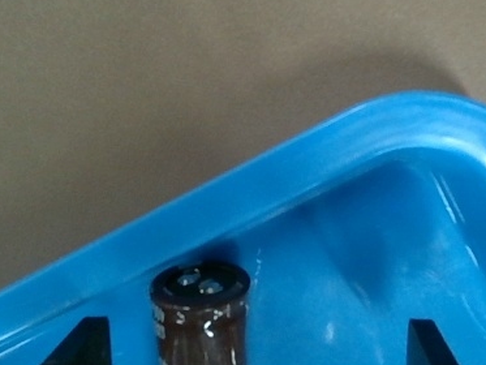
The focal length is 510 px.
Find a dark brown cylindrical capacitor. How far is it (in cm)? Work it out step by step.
Location: (201, 305)
Endpoints: (161, 363), (246, 361)
Size in the image = √((246 - 161)² + (363 - 361)²) = 85 px
Real size ≈ 2.4 cm
Depth = focal length · real size / size in the image = 510 · 2.4 / 85 = 14.4 cm
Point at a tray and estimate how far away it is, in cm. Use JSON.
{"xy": [414, 205], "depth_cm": 15.7}
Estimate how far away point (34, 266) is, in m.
0.171
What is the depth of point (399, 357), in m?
0.170
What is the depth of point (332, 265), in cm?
16.3
